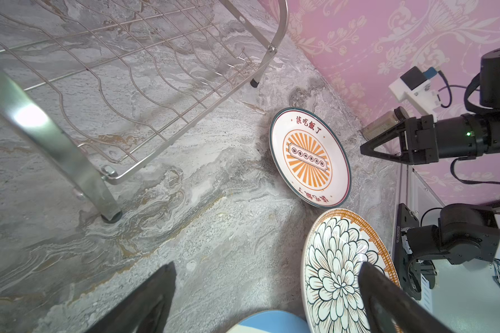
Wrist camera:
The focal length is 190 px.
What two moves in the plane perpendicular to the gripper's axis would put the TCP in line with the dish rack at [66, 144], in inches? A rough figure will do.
In the gripper's frame, pointing the fingers straight at the dish rack at [66, 144] calls for a shift of 4in to the left and 2in up.

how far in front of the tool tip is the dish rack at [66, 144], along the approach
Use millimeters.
25mm ahead.

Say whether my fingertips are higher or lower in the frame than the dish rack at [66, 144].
The fingertips are lower in the frame.

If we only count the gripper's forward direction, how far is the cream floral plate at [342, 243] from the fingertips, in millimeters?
I'd say 173mm.

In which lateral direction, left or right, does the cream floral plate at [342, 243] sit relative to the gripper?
That's right.

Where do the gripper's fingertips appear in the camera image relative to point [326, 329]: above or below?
The gripper's fingertips appear above point [326, 329] in the camera image.

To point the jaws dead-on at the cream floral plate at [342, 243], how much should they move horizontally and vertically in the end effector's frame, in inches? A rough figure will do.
Move the gripper 5in to the right and 7in down.

